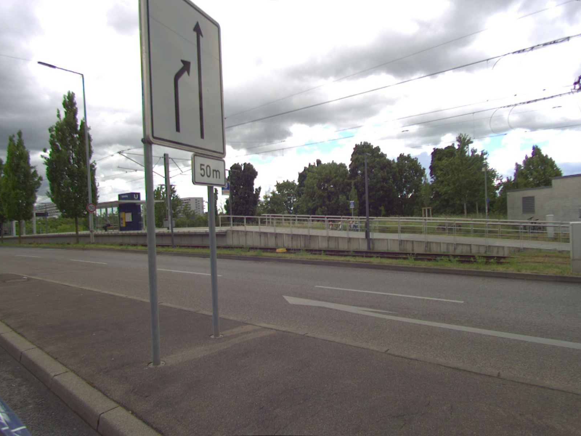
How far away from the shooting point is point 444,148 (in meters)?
45.1

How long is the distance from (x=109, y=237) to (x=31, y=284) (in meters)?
27.0

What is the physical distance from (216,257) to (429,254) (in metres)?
8.77

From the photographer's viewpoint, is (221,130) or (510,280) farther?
(510,280)

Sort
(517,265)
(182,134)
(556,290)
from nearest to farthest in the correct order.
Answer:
(182,134) → (556,290) → (517,265)

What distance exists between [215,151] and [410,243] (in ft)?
47.6

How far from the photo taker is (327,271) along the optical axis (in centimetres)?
1044

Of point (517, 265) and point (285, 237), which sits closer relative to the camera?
point (517, 265)

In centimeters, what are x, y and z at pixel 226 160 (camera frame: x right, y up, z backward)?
(-76, 67, -425)

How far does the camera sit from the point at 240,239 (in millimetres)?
23287

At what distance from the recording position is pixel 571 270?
9242 millimetres

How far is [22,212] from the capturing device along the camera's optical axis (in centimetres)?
3124

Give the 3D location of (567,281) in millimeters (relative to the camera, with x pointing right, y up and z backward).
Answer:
(6138, -1357, -8296)

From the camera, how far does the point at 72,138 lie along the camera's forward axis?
24.9m

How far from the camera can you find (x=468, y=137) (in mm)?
30823

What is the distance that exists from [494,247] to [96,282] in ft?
47.9

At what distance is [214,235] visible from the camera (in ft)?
80.7

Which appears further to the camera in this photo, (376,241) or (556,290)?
(376,241)

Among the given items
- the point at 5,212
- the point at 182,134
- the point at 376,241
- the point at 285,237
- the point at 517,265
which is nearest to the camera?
the point at 182,134

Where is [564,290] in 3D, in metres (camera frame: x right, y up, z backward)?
(5.34, -1.38, -7.27)

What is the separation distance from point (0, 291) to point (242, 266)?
21.2 feet

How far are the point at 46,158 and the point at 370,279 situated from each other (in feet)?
80.6

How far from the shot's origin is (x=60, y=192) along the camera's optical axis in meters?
24.3
